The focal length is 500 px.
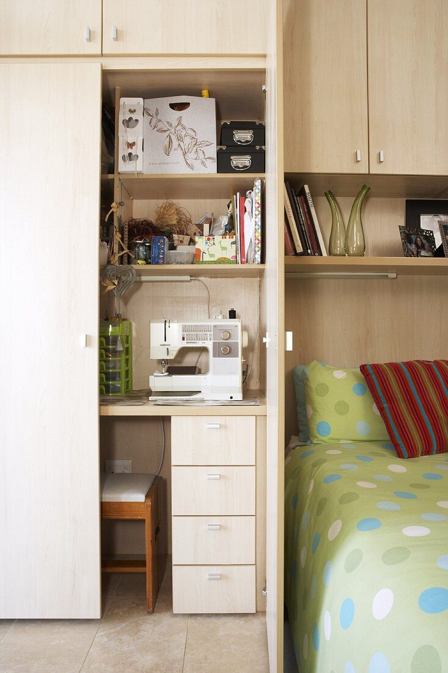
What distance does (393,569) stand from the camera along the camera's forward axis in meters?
1.04

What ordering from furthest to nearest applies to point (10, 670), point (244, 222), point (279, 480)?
point (244, 222), point (10, 670), point (279, 480)

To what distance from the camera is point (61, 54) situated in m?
1.90

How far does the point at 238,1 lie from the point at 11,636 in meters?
2.54

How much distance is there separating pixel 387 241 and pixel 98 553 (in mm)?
1870

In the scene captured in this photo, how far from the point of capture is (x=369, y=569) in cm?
112

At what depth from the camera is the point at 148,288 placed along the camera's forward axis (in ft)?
7.96

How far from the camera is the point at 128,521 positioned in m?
2.43

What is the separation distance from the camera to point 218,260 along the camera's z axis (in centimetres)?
217

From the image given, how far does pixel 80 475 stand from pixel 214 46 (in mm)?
1724

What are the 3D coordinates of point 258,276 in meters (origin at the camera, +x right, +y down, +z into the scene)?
(0.17, -0.29, 2.40)

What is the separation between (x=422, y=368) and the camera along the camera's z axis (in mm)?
2018

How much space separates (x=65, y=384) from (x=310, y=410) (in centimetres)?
99

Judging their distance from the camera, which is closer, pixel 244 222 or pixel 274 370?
pixel 274 370

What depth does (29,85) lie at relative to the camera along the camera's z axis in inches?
74.6

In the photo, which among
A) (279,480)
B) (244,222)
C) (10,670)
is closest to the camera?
(279,480)

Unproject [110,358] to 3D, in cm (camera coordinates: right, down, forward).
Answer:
(-49, 9, 214)

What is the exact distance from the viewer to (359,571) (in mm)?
1151

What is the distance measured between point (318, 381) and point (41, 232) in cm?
125

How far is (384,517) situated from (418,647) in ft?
1.38

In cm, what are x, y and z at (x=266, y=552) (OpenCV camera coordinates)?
(16, 82, 190)

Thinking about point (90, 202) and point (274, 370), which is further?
point (90, 202)
